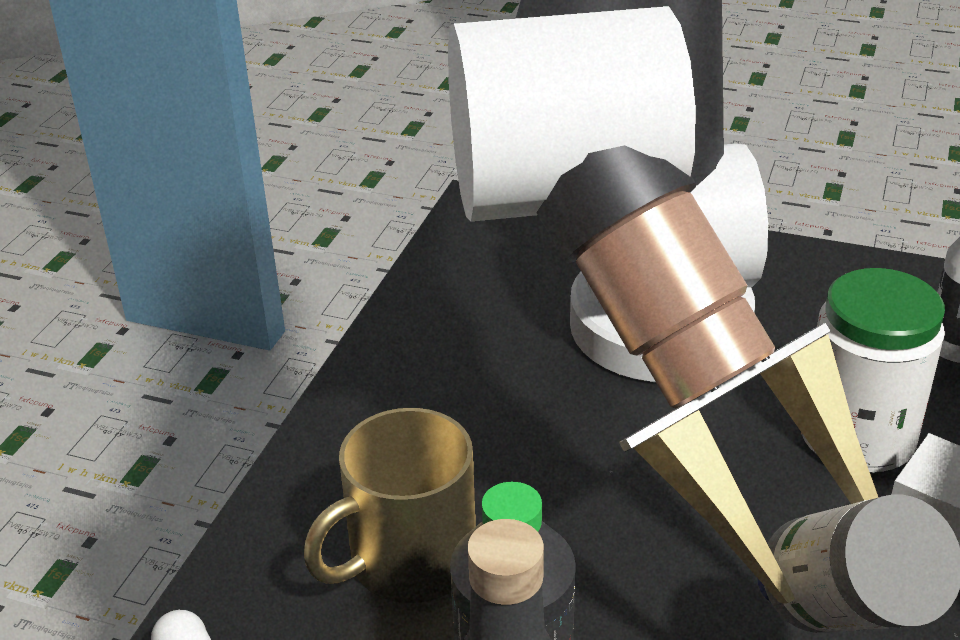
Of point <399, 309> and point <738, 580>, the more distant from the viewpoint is point <399, 309>.
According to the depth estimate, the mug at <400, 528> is 0.741 metres from the camera.
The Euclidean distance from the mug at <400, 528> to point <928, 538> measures 0.293 metres.
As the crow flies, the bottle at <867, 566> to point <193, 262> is 1.770 metres.
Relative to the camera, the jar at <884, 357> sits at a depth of 0.796 metres.
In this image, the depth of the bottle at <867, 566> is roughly 0.595 metres.
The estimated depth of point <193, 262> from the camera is 2.216 metres.
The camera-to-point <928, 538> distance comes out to 0.606 metres.
